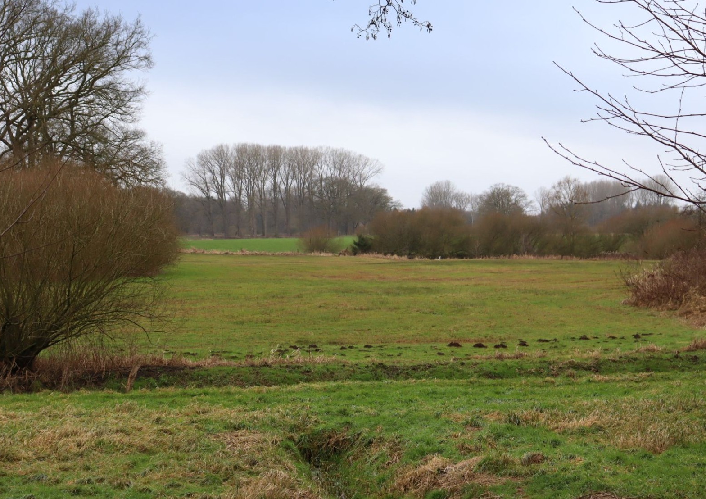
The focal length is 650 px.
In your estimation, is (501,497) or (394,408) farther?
(394,408)

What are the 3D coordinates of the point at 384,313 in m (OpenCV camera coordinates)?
(1.24, 2.53, 25.80)

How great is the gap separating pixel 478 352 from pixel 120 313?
8.42 metres

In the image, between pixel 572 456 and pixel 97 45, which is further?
pixel 97 45

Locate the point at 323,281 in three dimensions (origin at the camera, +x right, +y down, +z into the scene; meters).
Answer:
(-1.66, 1.83, 37.63)

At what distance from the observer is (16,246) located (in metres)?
12.0

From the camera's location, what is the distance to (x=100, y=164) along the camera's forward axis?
31.6 m

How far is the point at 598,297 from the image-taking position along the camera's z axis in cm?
3041

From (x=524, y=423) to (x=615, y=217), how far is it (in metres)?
58.6

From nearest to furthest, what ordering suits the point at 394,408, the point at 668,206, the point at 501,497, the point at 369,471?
the point at 501,497 → the point at 369,471 → the point at 394,408 → the point at 668,206

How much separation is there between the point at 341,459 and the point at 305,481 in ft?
3.82

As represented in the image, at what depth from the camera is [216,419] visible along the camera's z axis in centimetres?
891

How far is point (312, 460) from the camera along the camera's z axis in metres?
8.29

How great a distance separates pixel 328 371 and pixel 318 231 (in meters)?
56.3

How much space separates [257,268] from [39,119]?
65.5 ft

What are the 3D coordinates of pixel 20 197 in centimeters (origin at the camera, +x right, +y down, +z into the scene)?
(-604, -96, 1197)

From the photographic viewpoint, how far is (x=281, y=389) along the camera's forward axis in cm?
1132

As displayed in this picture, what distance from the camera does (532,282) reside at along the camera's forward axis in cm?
3839

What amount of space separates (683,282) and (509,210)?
5060cm

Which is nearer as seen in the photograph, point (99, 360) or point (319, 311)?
point (99, 360)

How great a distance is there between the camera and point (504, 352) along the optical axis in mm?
15266

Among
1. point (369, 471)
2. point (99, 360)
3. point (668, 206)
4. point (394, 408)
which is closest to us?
point (369, 471)

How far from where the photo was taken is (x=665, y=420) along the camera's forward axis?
8.07 metres
